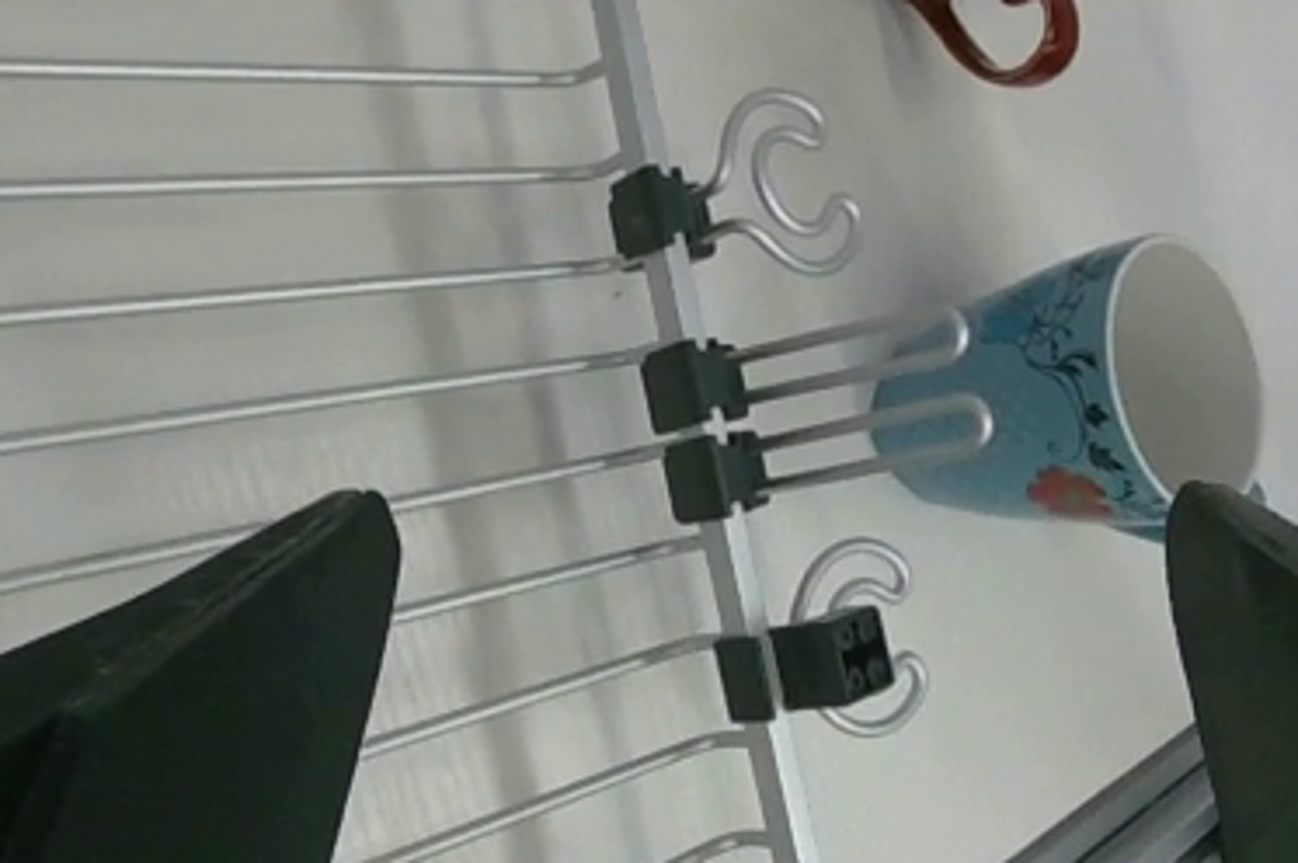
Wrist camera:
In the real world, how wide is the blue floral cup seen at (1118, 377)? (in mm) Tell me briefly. The blue floral cup seen at (1118, 377) is roughly 79 millimeters across.
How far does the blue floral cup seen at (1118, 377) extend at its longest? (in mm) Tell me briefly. The estimate for the length of the blue floral cup seen at (1118, 377) is 112 millimeters.
